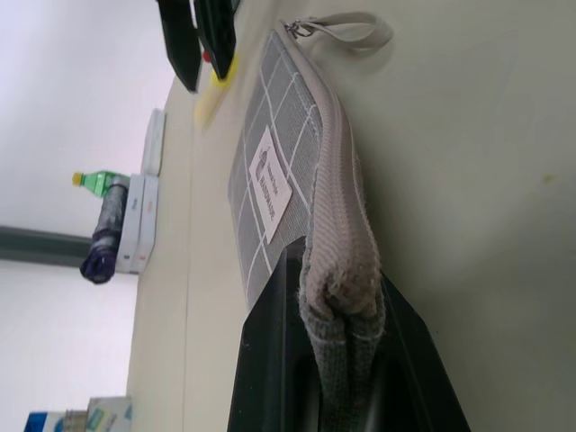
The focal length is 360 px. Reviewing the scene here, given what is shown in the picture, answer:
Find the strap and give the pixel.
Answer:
(346, 27)

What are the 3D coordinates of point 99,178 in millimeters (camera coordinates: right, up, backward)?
(-387, 79, -730)

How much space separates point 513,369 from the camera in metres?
0.080

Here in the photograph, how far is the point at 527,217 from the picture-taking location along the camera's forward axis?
0.276 ft

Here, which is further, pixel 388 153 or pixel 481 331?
pixel 388 153

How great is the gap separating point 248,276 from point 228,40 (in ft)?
0.569

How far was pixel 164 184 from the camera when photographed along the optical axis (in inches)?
25.14

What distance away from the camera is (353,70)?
6.25 inches

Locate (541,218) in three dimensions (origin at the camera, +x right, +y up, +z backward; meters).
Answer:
(0.059, 0.000, -0.081)

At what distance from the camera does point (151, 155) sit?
0.740 meters

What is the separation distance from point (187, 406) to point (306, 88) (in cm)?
28.5

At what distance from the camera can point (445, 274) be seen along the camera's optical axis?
0.325 ft

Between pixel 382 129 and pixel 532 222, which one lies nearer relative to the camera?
pixel 532 222

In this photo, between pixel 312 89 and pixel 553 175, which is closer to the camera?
pixel 553 175

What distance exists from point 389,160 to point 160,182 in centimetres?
63.5

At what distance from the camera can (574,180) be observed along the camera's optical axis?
7.7 cm

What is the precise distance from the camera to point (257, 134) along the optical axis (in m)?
0.171
